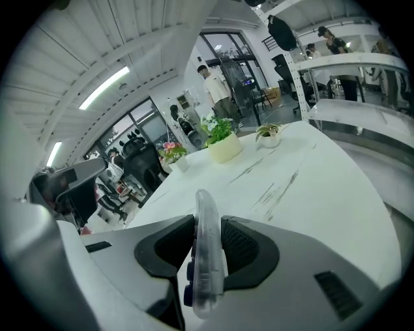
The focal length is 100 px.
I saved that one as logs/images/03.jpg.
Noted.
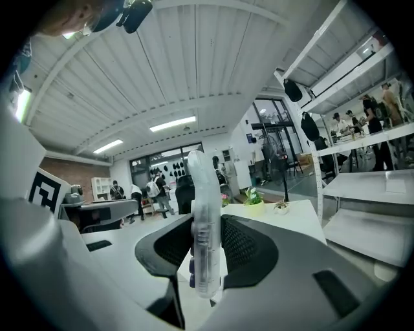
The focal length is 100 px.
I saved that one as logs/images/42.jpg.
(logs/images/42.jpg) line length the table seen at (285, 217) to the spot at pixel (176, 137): 4.08 m
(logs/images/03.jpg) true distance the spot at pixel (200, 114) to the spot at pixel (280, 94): 4.56 m
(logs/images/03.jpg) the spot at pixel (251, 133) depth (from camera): 1.90 m
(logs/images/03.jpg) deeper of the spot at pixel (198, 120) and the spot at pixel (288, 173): the spot at pixel (198, 120)
